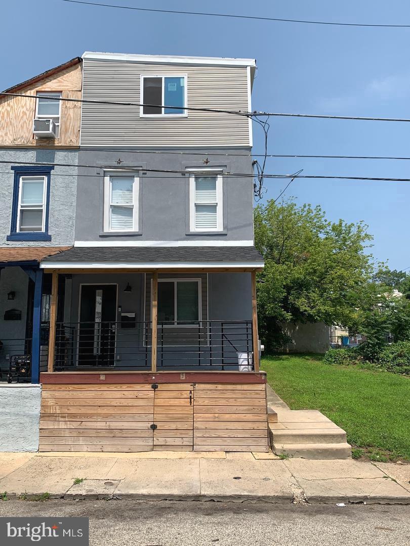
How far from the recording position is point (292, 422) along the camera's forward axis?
8.66m

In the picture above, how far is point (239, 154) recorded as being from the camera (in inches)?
416

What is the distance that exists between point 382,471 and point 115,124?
954 centimetres

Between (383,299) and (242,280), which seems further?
(383,299)

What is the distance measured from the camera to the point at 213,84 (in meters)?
10.9

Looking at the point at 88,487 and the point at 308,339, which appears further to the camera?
the point at 308,339

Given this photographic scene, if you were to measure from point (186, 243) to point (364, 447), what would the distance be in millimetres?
5713

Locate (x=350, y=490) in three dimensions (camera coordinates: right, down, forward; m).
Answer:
(2.08, 3.11, 6.00)

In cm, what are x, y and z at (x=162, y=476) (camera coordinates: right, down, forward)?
(-67, 320, 661)

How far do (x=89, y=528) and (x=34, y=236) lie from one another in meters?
7.21

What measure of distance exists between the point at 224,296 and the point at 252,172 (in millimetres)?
3189

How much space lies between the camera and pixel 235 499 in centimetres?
576

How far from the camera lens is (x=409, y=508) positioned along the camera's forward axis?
219 inches

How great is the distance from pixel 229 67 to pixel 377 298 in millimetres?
12976

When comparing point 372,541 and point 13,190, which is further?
point 13,190

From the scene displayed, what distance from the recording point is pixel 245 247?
388 inches

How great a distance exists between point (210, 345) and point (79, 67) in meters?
7.98

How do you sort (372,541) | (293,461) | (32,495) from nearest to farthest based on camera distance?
(372,541), (32,495), (293,461)

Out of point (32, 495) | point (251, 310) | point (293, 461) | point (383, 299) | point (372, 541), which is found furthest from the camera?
point (383, 299)

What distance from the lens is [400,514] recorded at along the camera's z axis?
5.32 m

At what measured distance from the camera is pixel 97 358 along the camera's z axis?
34.1 ft

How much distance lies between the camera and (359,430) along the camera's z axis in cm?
837

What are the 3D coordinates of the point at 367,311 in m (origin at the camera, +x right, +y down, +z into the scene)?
(7.30, 1.71, 18.84)
